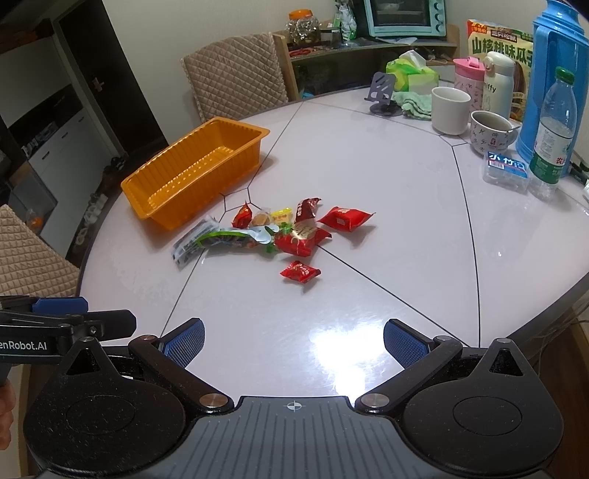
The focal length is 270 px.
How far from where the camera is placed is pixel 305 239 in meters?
0.329

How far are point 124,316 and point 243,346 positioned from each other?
0.165m

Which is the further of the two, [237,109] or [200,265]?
[237,109]

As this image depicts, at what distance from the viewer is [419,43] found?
0.914 meters

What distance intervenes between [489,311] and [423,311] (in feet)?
0.279

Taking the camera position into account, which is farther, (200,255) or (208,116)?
(208,116)

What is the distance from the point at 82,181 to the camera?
6.640 ft

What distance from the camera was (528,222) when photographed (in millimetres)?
306

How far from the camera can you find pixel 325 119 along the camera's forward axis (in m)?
0.593

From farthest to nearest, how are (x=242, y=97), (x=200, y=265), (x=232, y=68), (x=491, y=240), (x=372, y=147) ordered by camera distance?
1. (x=242, y=97)
2. (x=232, y=68)
3. (x=372, y=147)
4. (x=200, y=265)
5. (x=491, y=240)

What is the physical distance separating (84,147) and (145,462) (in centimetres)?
316.8

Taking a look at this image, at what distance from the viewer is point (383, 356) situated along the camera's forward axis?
260 mm

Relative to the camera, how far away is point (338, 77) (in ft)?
4.363

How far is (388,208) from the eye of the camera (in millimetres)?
380

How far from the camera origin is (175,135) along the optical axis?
143.6cm

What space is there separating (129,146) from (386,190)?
11.024 ft

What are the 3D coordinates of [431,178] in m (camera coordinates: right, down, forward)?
(0.226, -0.126, 0.401)

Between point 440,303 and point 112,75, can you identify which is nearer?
point 440,303

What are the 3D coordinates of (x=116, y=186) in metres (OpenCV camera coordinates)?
(-1.799, -0.695, 2.308)

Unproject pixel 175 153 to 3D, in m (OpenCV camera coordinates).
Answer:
(-0.266, -0.227, 0.549)

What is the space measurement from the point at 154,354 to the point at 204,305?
284 millimetres

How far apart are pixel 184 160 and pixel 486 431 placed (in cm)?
65.2

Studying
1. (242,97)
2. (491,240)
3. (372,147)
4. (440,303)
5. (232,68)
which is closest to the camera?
(440,303)
